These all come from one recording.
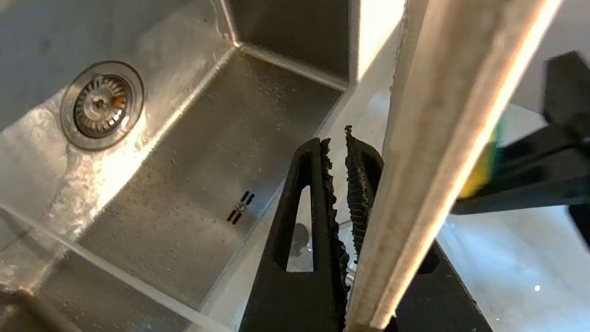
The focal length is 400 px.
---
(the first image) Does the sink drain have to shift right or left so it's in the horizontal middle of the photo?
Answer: right
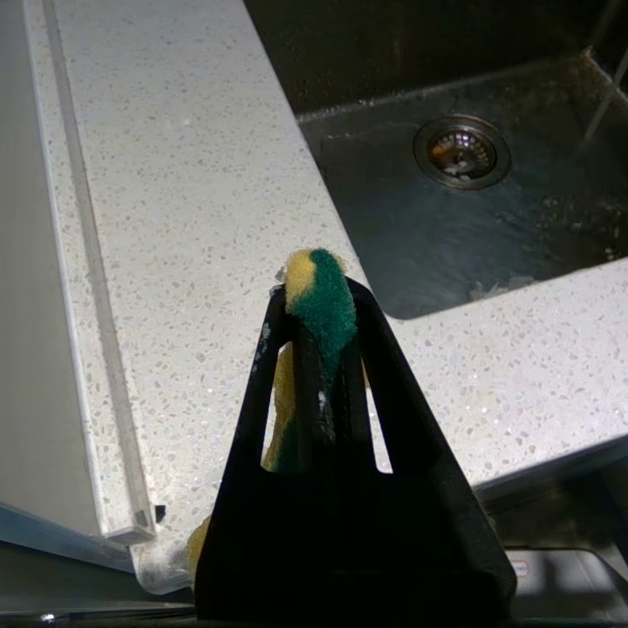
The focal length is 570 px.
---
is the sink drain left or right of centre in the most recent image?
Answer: right
